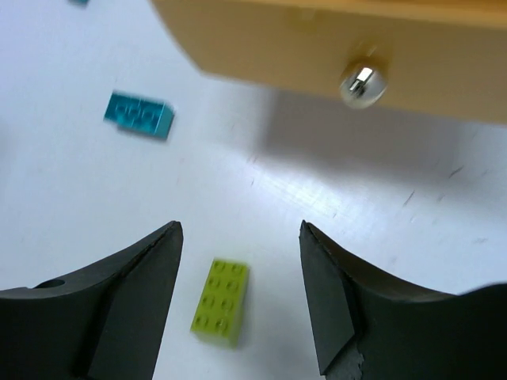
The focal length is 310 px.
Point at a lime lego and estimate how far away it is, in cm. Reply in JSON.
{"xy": [220, 301], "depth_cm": 25.2}
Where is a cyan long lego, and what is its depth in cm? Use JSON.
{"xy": [140, 115], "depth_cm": 31.1}
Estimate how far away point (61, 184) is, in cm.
34.2
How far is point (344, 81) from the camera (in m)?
0.151
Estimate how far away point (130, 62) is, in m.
0.346
